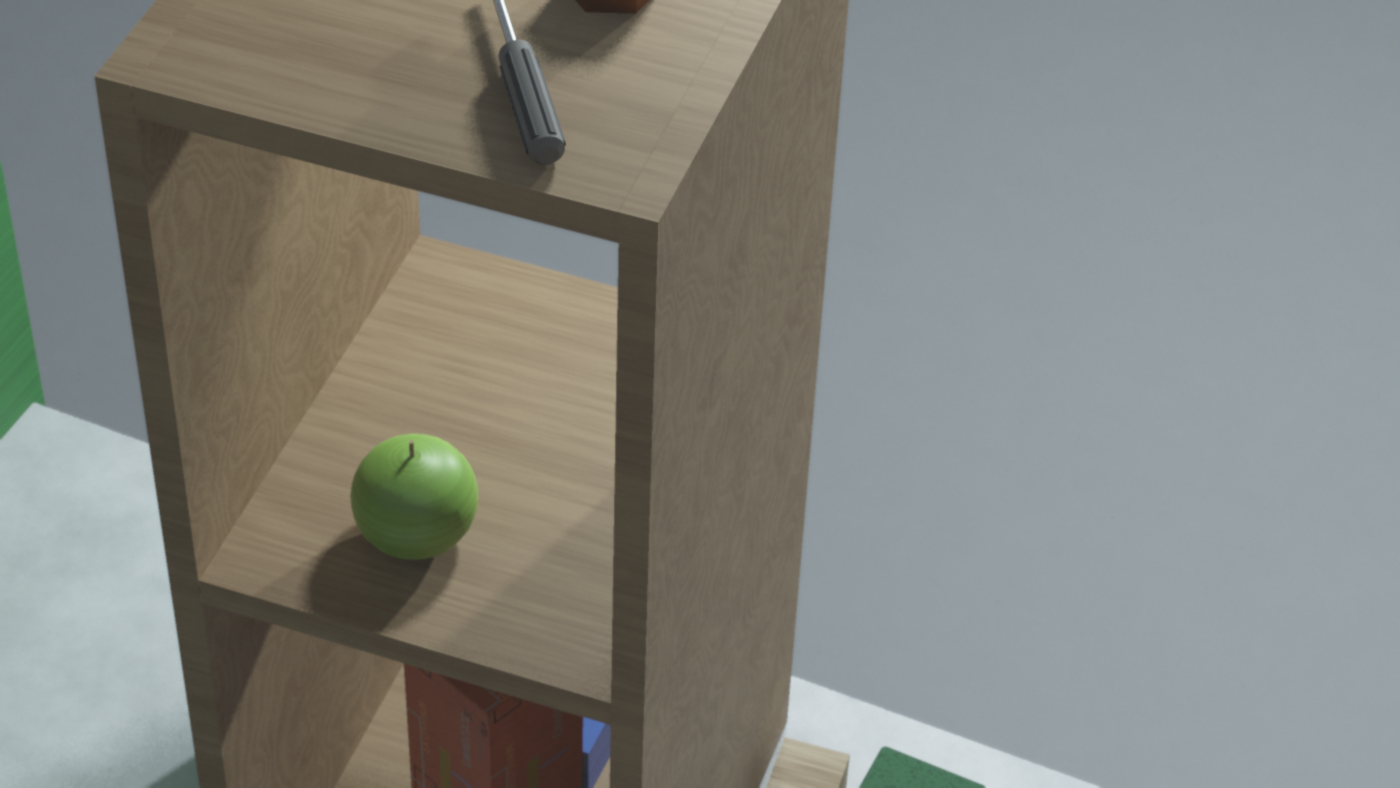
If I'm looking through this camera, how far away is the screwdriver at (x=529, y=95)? 120 cm.
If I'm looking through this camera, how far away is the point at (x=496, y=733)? 153 cm.
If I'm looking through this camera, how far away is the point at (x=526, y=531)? 147 cm.
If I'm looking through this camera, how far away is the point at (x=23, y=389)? 197 cm.
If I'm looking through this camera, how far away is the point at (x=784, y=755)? 174 cm.
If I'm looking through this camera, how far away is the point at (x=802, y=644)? 296 cm.
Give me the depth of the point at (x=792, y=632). 174 cm.
